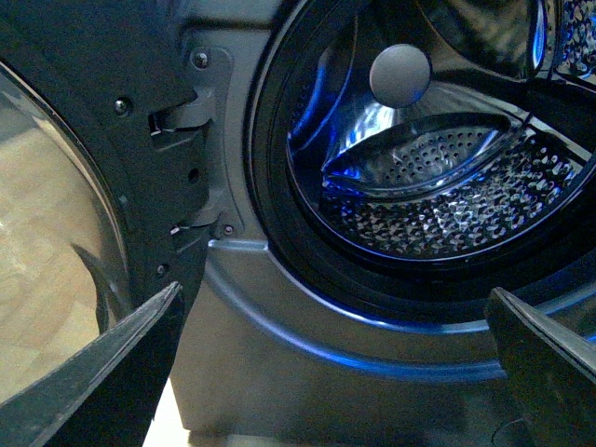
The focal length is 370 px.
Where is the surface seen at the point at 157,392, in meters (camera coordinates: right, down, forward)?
(-0.033, 0.038, 0.087)

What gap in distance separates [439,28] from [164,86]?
54.2cm

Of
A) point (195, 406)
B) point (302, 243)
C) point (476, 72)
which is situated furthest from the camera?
point (476, 72)

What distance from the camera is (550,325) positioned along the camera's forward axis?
8.1 centimetres

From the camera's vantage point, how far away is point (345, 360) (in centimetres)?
42.0

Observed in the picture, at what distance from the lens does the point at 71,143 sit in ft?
0.61

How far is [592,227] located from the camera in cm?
38.3

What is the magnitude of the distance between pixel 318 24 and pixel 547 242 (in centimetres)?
35.3

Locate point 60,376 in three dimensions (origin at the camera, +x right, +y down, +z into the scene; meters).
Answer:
(-0.042, 0.026, 0.066)

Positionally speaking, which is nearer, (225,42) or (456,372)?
(225,42)

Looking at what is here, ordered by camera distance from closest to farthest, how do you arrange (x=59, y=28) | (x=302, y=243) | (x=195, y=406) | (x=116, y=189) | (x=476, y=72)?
(x=59, y=28), (x=116, y=189), (x=302, y=243), (x=195, y=406), (x=476, y=72)

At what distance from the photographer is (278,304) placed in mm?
394

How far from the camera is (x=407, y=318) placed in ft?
1.34

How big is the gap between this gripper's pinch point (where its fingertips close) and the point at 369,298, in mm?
315

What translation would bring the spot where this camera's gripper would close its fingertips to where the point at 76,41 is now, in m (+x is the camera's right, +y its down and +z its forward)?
(-0.117, -0.109, 0.076)

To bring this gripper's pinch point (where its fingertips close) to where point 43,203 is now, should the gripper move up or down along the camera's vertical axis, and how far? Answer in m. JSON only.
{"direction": "up", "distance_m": 0.031}

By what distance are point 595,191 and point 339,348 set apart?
1.114 feet

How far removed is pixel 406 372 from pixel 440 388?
0.193ft

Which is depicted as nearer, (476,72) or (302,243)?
(302,243)

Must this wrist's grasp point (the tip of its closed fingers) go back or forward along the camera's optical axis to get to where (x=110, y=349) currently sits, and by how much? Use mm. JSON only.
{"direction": "back", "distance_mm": 30}

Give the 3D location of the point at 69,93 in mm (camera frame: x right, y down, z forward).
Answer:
(-112, -66, 180)

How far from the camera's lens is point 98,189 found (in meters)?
0.21

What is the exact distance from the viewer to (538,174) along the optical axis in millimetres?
486

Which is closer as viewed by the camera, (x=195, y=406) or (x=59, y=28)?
(x=59, y=28)

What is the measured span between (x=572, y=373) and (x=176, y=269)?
268mm

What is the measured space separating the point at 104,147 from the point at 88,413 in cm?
17.6

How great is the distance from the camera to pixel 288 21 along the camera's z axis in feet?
0.82
